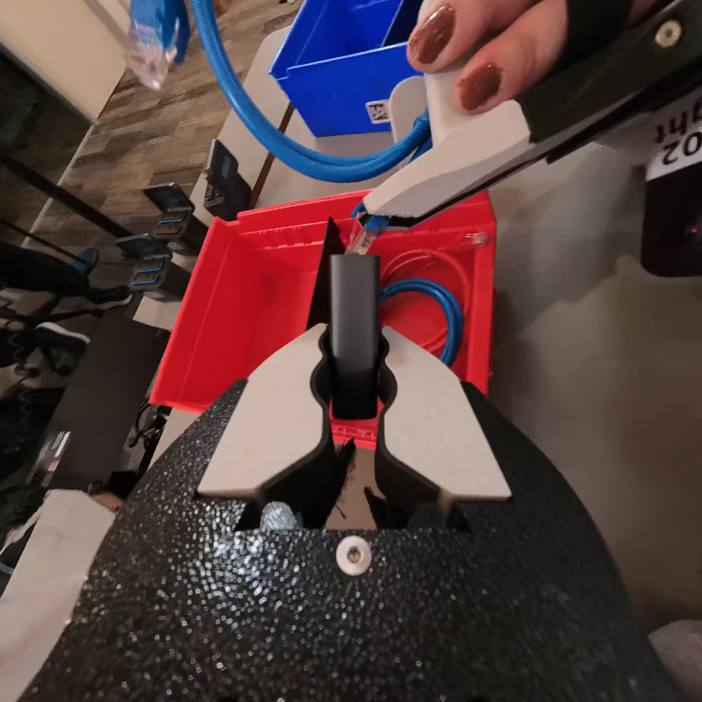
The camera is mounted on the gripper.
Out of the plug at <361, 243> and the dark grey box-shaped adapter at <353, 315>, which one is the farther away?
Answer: The plug.
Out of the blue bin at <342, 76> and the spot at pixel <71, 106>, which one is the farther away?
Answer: The spot at pixel <71, 106>.
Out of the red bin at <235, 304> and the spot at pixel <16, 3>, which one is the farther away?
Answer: The spot at pixel <16, 3>.
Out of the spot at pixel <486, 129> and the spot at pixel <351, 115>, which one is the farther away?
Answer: The spot at pixel <351, 115>.
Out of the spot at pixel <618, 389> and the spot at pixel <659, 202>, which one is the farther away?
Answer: The spot at pixel <618, 389>.
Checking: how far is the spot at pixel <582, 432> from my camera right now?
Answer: 9.3 in.
